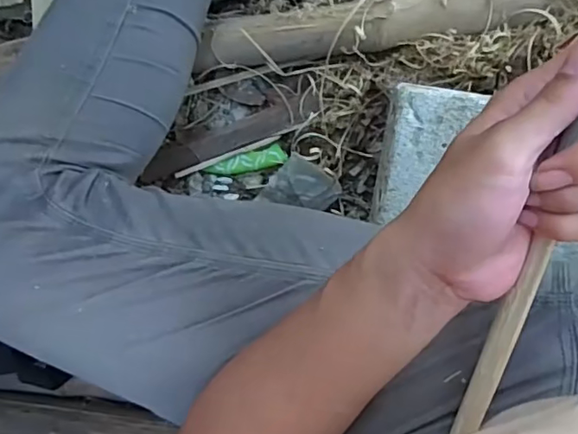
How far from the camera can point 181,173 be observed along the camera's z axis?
23.17 inches

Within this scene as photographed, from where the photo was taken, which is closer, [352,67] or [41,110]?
[41,110]

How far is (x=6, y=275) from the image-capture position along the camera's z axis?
0.366 meters

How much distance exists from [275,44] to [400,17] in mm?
119

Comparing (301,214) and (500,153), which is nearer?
(500,153)

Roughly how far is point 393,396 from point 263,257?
0.428 feet

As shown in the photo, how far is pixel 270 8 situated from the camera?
0.527 meters

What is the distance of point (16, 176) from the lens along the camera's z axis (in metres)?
0.388

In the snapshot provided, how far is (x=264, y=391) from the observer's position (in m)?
0.331

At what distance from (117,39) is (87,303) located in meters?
0.196

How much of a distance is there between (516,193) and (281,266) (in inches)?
7.25

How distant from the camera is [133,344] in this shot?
382 mm

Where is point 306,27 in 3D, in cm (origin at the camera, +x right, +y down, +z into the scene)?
(1.6, -17.8, 51.8)

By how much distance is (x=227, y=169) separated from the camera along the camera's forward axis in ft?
1.938

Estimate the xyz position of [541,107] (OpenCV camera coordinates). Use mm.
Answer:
(106, -46, 226)

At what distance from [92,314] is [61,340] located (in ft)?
0.104

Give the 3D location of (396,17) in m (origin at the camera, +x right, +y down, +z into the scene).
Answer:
(0.099, -0.184, 0.507)

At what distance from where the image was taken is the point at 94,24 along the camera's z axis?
426mm

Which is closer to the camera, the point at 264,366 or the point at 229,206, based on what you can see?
the point at 264,366

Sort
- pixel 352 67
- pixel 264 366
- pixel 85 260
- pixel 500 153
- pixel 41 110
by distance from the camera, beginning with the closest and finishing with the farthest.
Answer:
pixel 500 153 < pixel 264 366 < pixel 85 260 < pixel 41 110 < pixel 352 67

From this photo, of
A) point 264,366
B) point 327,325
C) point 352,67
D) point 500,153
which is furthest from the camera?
point 352,67

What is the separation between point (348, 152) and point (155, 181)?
205 mm

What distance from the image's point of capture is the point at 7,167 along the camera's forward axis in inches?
15.30
